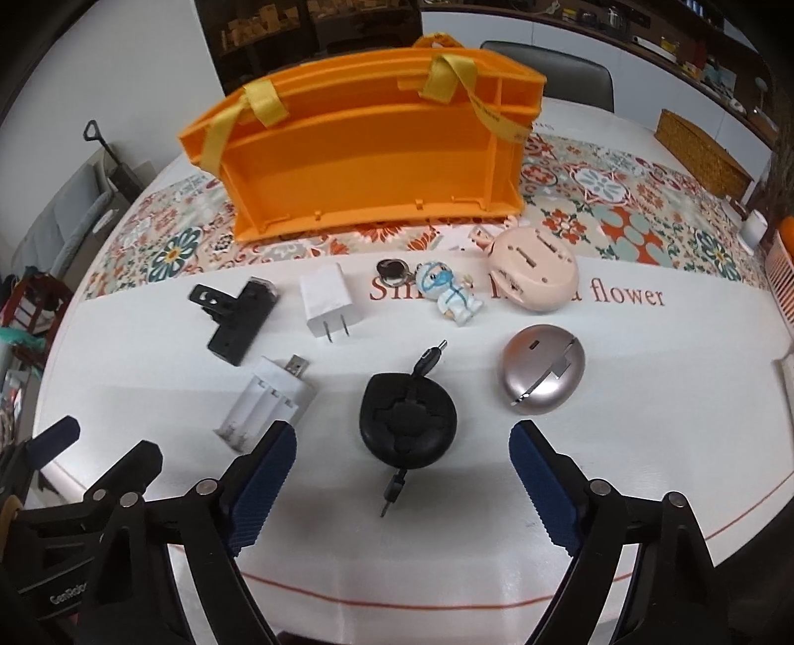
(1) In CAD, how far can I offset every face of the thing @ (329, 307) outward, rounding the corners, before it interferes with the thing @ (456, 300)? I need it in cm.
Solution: 4.4 centimetres.
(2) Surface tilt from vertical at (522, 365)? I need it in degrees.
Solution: 69°.
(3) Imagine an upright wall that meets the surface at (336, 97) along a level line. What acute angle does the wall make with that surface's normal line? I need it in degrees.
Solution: 70°.
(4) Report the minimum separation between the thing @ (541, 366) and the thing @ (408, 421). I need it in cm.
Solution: 3.1 centimetres.
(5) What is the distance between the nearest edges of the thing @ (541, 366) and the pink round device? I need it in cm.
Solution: 1.9 centimetres.
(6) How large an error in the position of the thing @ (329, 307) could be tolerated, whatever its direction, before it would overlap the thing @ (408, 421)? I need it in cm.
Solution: 4.7 centimetres.
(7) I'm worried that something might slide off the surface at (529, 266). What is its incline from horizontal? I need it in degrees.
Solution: 6°.
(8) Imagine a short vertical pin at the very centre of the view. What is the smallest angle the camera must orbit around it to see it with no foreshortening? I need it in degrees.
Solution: 57°.
